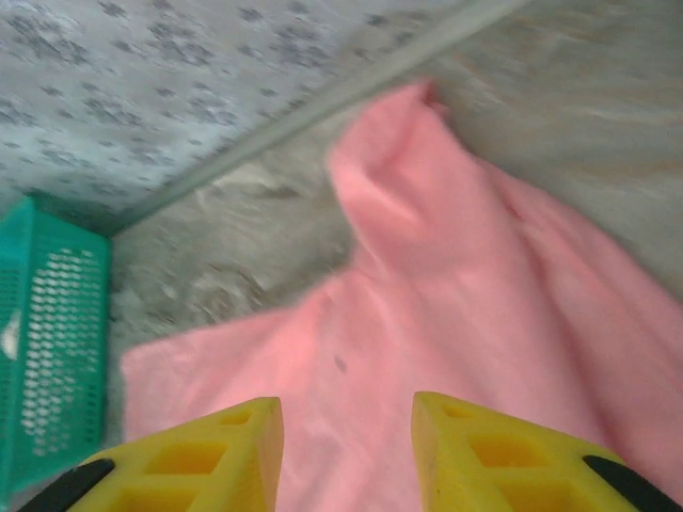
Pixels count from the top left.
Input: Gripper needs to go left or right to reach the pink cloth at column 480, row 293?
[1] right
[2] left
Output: 1
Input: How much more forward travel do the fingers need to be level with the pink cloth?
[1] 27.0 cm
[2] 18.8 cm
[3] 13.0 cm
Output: 3
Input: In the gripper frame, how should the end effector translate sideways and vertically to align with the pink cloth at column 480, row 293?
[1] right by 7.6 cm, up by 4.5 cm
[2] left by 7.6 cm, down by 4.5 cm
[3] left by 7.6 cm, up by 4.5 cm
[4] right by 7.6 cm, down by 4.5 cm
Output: 4
